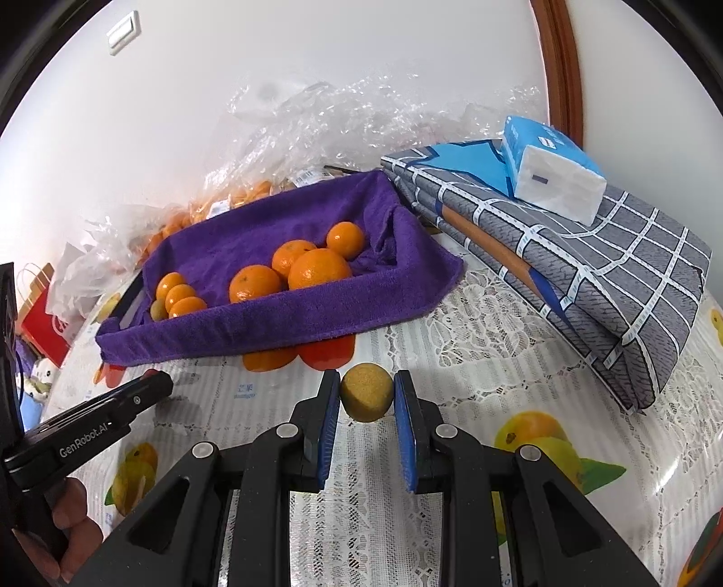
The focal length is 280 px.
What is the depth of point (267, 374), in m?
0.169
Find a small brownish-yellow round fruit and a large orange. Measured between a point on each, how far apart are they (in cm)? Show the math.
Small brownish-yellow round fruit: at (367, 388), depth ≈ 10.4 cm
Large orange: at (320, 266), depth ≈ 17.2 cm
Gap across the image ≈ 6.4 cm
Depth gap = 17.2 - 10.4 = 6.8 cm
Straight-line distance = sqrt(gap across the image^2 + depth gap^2) = sqrt(6.4^2 + 6.8^2) = 9.3 cm
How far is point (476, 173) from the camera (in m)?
0.244
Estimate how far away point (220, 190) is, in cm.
40.1
